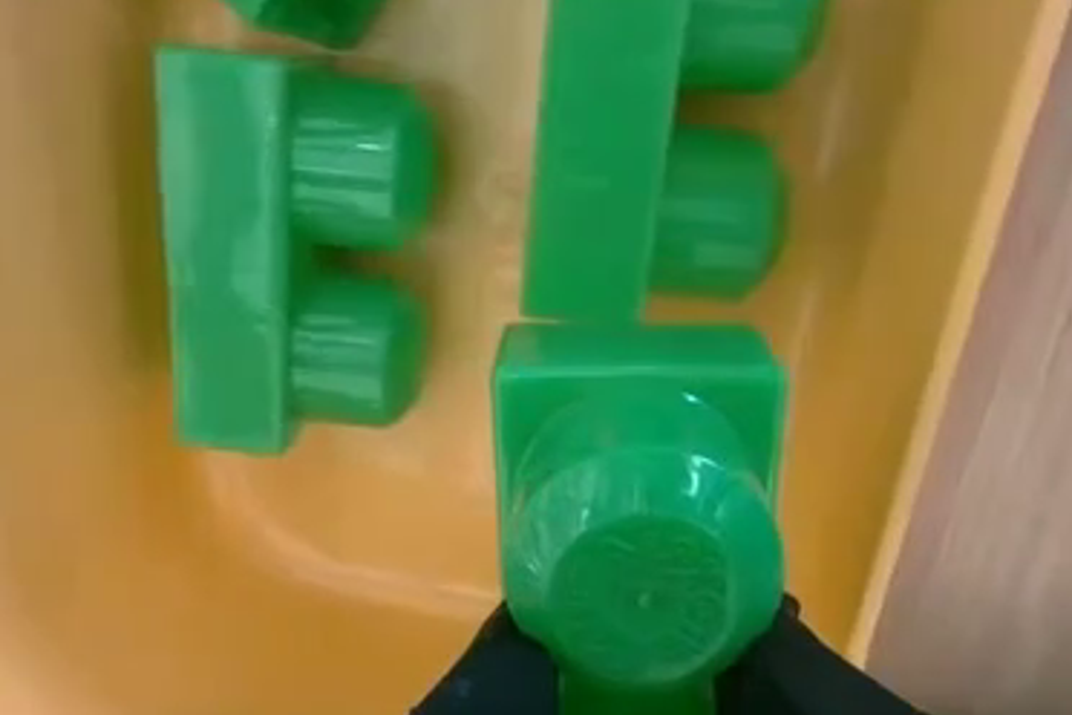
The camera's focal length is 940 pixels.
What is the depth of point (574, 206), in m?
0.14
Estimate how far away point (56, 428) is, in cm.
14.7
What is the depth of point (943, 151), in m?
0.14
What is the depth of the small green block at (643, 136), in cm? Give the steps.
Real size ~ 3.5 cm
Endpoints: (541, 127), (768, 148)
Apparent size = sqrt((768 - 541)**2 + (148 - 127)**2) = 228 px
Depth = focal length * real size / apparent size = 940 * 3.5 / 228 = 14.4 cm
